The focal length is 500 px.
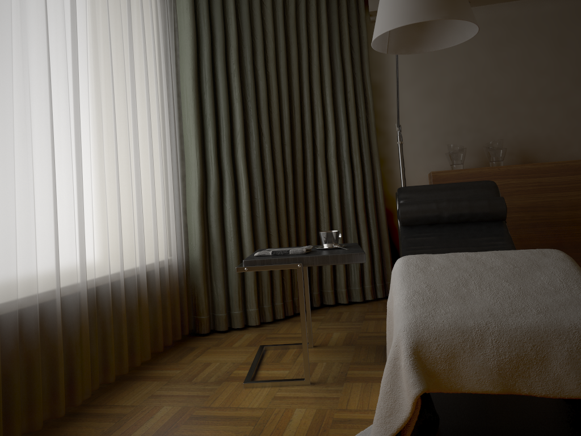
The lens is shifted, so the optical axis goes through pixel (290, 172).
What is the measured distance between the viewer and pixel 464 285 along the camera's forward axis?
1.61 meters

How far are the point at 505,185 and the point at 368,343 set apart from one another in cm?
154

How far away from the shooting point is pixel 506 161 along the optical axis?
12.5 ft

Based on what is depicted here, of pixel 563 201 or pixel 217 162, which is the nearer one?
pixel 217 162

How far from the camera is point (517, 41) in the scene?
3.82 metres

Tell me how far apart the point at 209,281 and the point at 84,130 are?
132 centimetres

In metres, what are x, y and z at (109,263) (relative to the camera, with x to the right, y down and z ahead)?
(-0.79, 0.39, 2.18)

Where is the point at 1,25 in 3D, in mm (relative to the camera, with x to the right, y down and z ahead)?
(-983, -503, 1707)

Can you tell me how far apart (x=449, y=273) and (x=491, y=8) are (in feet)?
9.47

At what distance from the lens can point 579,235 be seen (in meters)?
3.26

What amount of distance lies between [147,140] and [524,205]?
8.04 feet

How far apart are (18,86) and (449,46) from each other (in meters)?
1.80

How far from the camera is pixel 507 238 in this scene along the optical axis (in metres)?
2.60

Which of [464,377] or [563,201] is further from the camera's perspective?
[563,201]

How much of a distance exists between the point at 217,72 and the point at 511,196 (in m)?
2.11

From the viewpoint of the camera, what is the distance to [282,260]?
83.0 inches

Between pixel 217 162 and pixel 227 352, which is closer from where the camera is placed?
pixel 227 352

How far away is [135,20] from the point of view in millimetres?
2637

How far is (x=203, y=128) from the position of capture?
308cm

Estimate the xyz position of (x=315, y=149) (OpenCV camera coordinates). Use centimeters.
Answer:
(18, -17, 357)

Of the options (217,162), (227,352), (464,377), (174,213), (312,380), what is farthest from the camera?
(217,162)

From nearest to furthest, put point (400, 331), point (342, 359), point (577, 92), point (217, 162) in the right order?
point (400, 331) → point (342, 359) → point (217, 162) → point (577, 92)

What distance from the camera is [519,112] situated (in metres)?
3.79
